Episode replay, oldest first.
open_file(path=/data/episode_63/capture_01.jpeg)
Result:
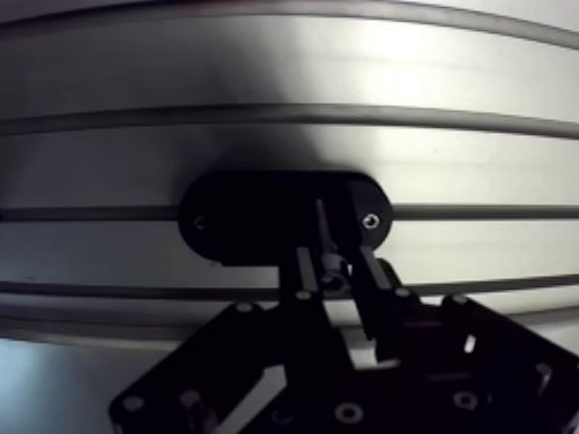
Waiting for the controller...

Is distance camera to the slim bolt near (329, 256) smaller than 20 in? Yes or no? yes
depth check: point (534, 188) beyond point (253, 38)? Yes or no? yes
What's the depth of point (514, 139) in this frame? 8.3 in
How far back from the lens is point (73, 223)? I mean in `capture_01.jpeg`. 8.5 in
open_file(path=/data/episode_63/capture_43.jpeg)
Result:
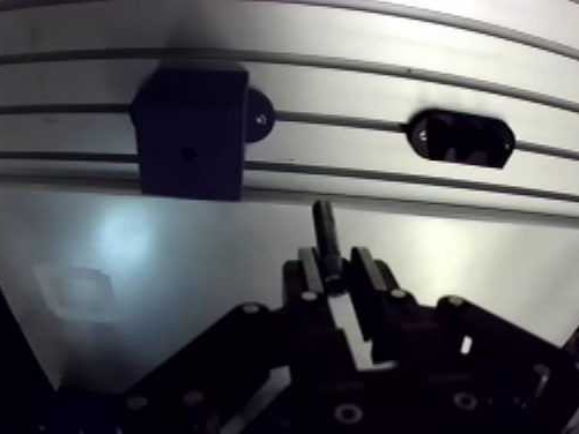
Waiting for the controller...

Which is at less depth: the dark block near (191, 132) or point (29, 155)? the dark block near (191, 132)
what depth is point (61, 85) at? 13.0 in
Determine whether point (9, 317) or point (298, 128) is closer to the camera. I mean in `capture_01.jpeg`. point (298, 128)
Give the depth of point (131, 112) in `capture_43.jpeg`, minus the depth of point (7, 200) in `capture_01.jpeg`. 5.5 in
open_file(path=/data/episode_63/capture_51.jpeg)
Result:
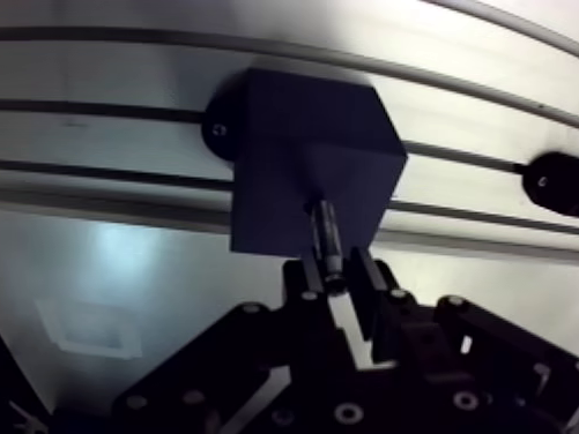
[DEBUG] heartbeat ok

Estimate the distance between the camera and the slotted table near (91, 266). 12.6 in
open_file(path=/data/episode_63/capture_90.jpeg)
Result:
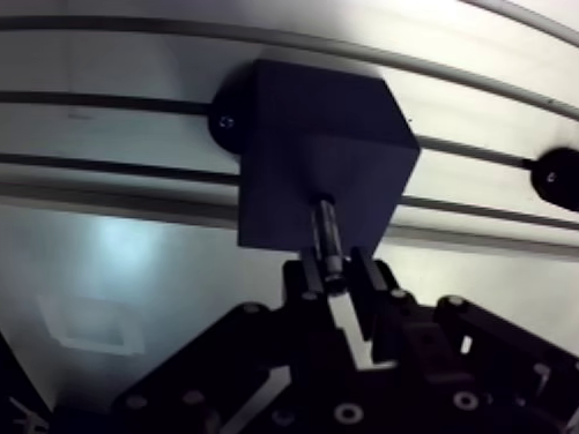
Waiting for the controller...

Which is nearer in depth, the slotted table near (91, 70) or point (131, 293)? the slotted table near (91, 70)
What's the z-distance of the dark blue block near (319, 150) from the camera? 7.6 in
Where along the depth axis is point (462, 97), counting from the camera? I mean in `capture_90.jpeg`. 9.9 in
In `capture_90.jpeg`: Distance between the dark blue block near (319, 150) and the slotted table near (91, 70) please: 5.5 in
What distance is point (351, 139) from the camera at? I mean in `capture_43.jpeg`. 14.6 in
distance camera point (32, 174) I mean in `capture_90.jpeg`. 10.7 in
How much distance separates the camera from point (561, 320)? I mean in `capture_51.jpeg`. 16.8 in
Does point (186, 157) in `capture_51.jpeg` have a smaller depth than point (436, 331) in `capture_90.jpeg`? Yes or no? no
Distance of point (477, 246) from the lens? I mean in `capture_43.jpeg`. 17.1 in
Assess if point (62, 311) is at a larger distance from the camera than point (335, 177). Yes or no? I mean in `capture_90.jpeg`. yes
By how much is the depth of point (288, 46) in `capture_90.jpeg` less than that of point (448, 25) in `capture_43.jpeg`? 3.3 in
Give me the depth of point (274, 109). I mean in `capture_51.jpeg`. 8.1 in
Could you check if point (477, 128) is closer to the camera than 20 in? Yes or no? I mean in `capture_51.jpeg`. yes
